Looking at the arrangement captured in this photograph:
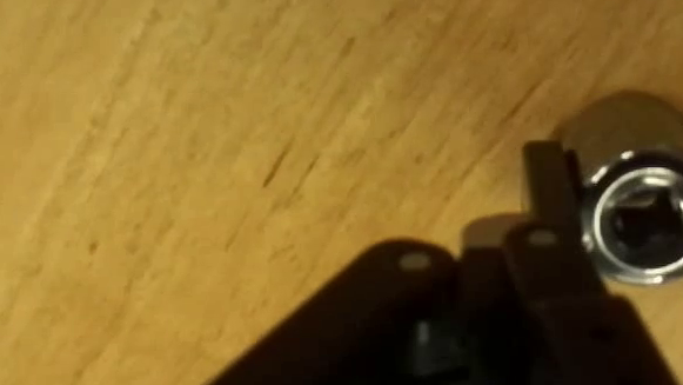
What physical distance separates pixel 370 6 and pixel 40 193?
0.282ft

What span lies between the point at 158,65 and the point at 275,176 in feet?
0.107

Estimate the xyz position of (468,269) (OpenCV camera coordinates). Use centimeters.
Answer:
(1.9, 1.1, 12.7)

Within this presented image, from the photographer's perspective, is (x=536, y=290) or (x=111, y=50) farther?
(x=111, y=50)

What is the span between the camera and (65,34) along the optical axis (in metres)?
0.184

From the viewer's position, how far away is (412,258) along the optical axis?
11.9 centimetres

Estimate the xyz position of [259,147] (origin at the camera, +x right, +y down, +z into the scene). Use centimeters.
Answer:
(-1.7, -1.0, 18.5)

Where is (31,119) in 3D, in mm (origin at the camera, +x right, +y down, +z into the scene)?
(-64, -16, 194)

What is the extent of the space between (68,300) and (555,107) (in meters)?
0.120

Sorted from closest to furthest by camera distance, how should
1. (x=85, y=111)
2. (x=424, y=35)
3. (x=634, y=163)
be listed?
(x=634, y=163) → (x=424, y=35) → (x=85, y=111)

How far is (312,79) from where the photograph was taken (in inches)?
6.92

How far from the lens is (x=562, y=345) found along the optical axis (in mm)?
94

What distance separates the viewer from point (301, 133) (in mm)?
181

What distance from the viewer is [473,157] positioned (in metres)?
0.175

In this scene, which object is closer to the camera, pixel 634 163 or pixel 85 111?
pixel 634 163

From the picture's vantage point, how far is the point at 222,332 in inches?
8.15

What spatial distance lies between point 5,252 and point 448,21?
0.115 m

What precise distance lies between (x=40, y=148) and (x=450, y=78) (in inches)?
3.53

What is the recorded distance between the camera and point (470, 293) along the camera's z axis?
0.122 m

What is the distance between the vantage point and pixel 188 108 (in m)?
0.185

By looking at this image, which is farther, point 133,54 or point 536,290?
point 133,54

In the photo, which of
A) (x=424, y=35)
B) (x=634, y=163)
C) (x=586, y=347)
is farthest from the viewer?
(x=424, y=35)
